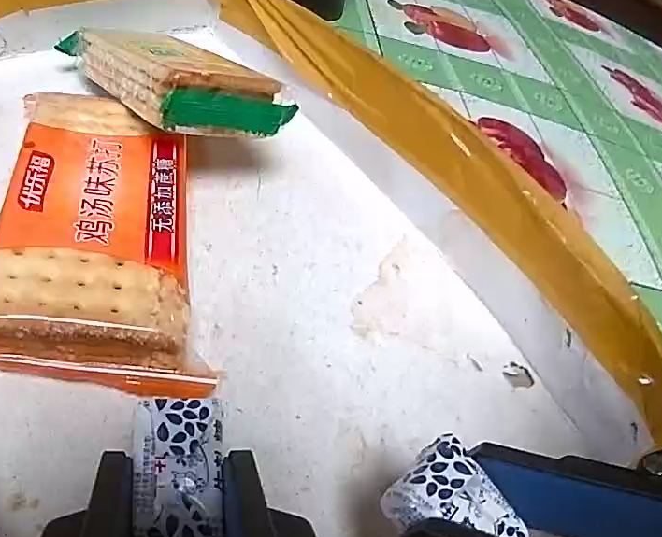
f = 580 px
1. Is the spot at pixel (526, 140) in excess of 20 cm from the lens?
yes
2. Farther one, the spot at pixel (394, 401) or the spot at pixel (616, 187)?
The more distant is the spot at pixel (616, 187).
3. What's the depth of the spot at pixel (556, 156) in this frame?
31.6 cm from the camera.
